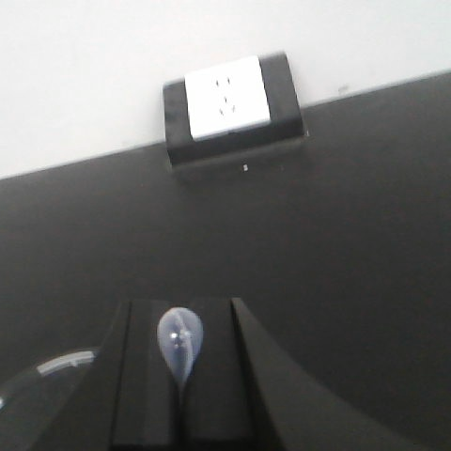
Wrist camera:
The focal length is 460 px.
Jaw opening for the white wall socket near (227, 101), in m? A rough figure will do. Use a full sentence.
The breadth of the white wall socket near (227, 101) is about 0.09 meters.
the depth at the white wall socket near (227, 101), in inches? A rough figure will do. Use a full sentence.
The white wall socket near (227, 101) sits 20 inches from the camera.
